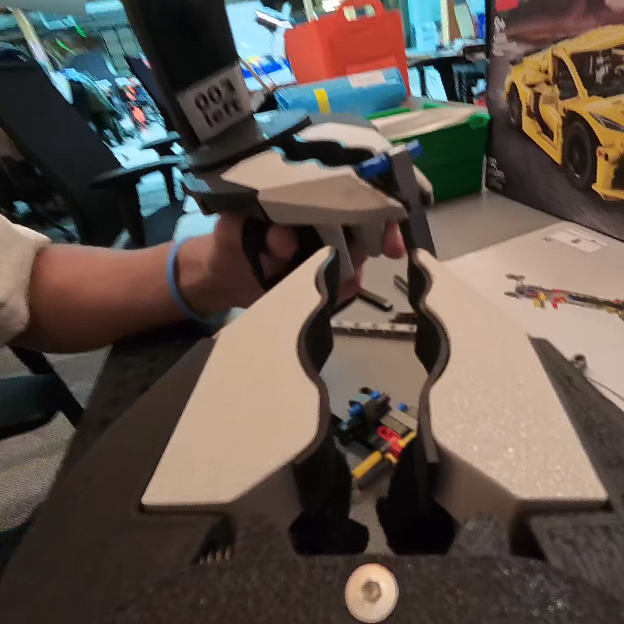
The camera sees the green bin at (x=444, y=139) at a depth of 52 cm.
Of the beam at (x=413, y=211) and point (x=384, y=479), the lower depth value goes to the beam at (x=413, y=211).
For point (x=202, y=39) versus point (x=150, y=527), the deeper object is point (x=202, y=39).
The image puts point (x=56, y=239) at a depth of 325 cm.
In the depth comparison of point (x=597, y=33) and point (x=266, y=179), the closer one is point (x=266, y=179).
The vector from the beam at (x=413, y=211) to the green bin at (x=444, y=139) has a length of 45 cm.
From the lens, point (x=505, y=83) is about 48 cm away.
